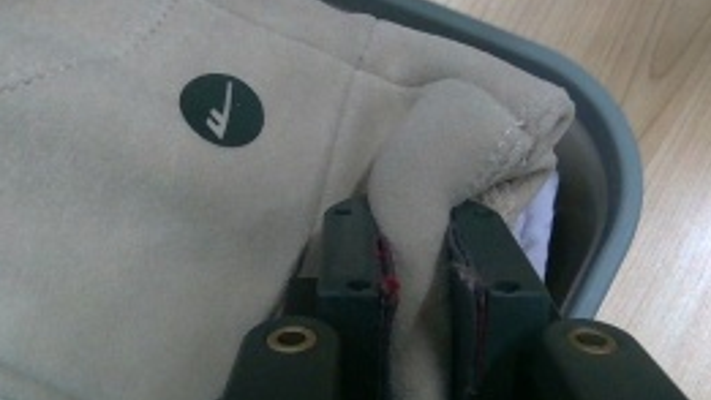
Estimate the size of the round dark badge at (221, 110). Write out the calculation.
Real span ≈ 1.9 cm
Opposite edges: (198, 133), (247, 85)
Span in pixels = √((247 − 198)² + (133 − 85)²) = 69 px
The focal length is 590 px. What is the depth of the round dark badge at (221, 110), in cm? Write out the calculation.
Distance from the camera = focal length × real span / span in pixels = 590 × 1.9 / 69 = 16.2 cm
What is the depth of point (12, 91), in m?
0.153
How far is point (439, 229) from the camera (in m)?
0.100
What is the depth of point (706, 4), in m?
0.236
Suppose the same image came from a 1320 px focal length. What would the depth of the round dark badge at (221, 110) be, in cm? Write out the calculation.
Distance from the camera = focal length × real span / span in pixels = 1320 × 1.9 / 69 = 36.3 cm
